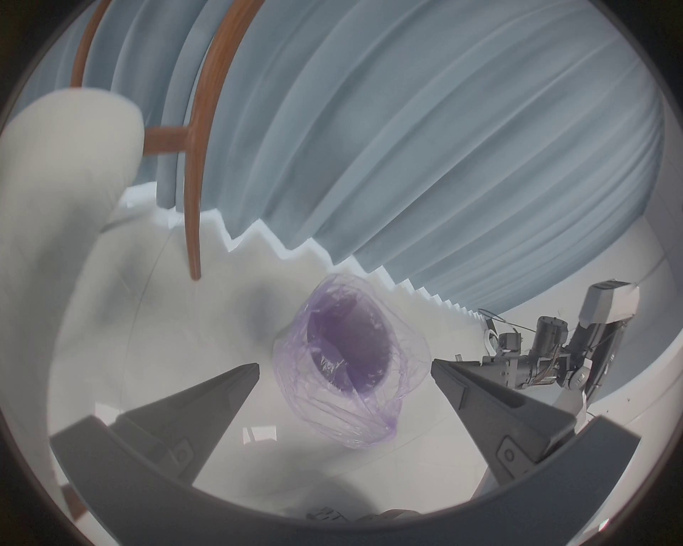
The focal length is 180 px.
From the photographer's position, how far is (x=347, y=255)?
69.8 centimetres

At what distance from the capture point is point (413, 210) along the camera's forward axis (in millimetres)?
578

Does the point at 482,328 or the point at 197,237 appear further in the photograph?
the point at 482,328

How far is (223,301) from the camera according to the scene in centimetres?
44.8

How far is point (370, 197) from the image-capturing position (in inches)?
21.14

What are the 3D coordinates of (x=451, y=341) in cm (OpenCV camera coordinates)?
(75.7, 46.4, 110.1)

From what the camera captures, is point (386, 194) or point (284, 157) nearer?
point (284, 157)

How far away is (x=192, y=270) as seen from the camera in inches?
15.12

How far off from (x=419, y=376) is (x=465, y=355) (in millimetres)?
746

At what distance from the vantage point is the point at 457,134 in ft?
1.091

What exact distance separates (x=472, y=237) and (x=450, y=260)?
216 millimetres

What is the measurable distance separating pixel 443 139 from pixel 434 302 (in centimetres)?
104.0

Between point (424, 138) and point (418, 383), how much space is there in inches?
34.81

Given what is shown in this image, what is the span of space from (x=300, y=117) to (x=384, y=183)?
28.3 cm

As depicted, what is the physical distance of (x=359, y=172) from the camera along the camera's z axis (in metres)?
0.444

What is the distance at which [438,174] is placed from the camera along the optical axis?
0.406 m

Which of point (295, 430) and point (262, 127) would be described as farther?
point (295, 430)

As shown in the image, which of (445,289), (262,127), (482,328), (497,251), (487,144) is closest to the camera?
(262,127)

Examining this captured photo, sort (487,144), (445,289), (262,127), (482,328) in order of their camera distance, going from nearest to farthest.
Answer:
(262,127), (487,144), (445,289), (482,328)

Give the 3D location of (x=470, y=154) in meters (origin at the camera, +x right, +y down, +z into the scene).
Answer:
(0.380, -0.349, 0.415)

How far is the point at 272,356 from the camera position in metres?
0.461

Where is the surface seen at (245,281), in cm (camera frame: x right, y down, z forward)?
(-28.4, 2.5, 51.3)

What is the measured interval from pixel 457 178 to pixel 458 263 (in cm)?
48.4
